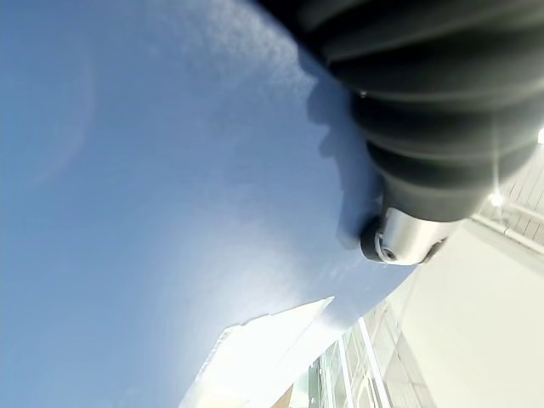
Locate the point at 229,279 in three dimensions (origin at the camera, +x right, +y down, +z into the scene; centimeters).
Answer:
(-1.7, 2.2, 9.6)

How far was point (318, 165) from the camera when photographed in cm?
7.9

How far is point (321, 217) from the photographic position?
0.096 meters

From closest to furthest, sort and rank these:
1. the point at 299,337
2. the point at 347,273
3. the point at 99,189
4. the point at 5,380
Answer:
the point at 99,189, the point at 5,380, the point at 347,273, the point at 299,337

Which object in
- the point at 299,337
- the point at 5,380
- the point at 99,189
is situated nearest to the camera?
the point at 99,189

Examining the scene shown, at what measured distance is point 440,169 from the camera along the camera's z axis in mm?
64

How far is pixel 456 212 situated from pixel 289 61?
2.31 inches

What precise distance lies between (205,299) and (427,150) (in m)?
0.084

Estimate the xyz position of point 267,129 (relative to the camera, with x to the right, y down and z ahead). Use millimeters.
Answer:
(-2, -23, 67)

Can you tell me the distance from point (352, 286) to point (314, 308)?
0.073ft

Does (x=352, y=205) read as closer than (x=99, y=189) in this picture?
No

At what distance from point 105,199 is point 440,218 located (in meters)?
0.087

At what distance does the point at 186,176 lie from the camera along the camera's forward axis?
2.63 inches

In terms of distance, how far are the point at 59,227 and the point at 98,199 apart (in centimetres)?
1.1

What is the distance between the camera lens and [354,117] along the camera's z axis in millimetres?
70

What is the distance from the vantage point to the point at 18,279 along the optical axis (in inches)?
2.57

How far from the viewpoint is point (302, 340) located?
0.153m

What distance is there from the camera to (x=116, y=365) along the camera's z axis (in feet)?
0.328

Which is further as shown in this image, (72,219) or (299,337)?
(299,337)

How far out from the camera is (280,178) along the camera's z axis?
3.06 inches

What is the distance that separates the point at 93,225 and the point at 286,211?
5.3 cm

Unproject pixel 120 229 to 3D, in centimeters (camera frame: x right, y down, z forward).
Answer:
(-4.0, 0.3, 6.8)

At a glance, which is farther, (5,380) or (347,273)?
(347,273)
